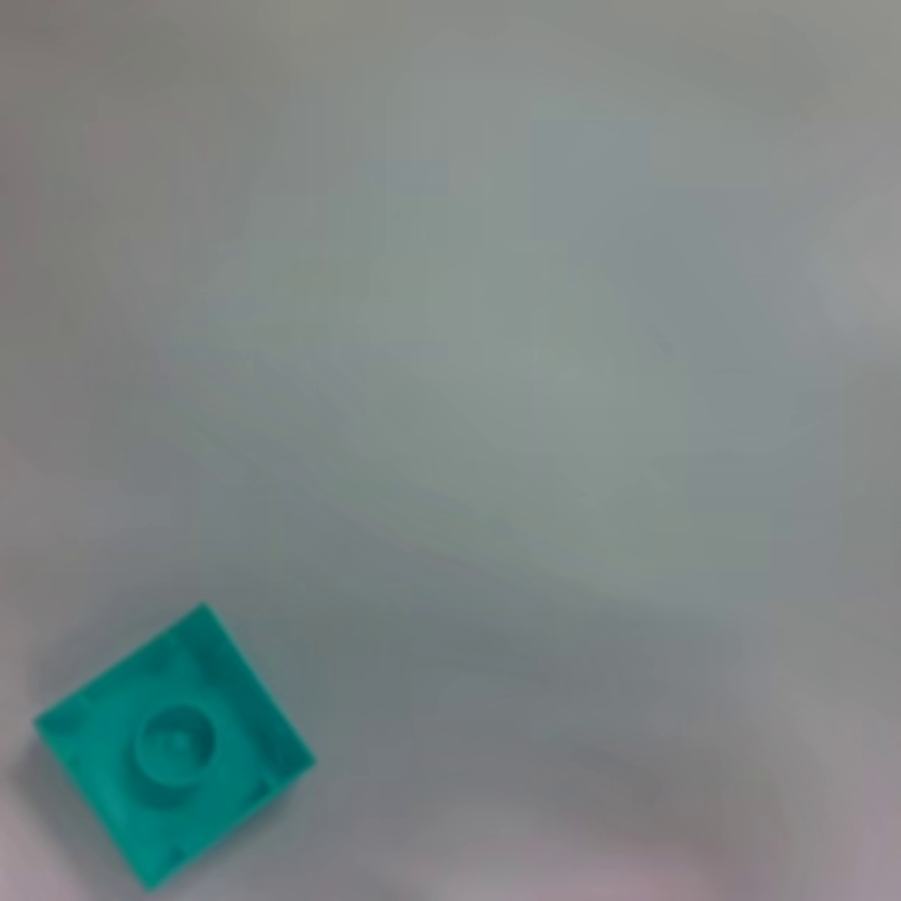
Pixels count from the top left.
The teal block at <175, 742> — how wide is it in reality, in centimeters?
3.1
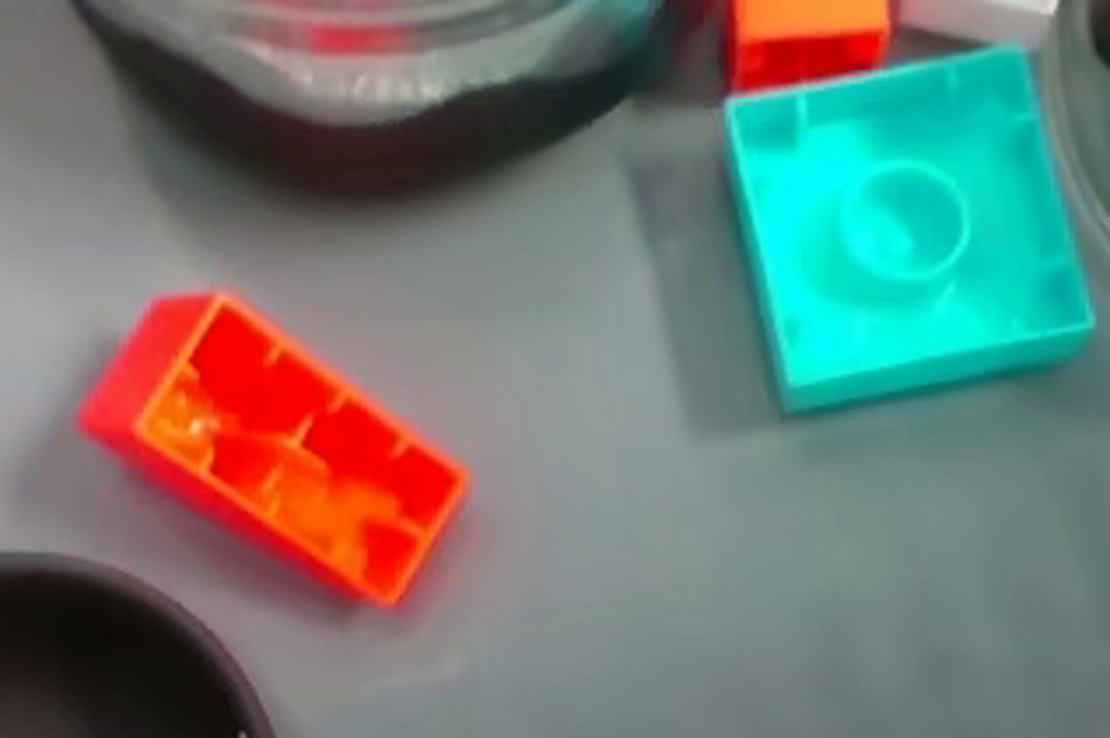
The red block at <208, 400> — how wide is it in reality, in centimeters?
1.8
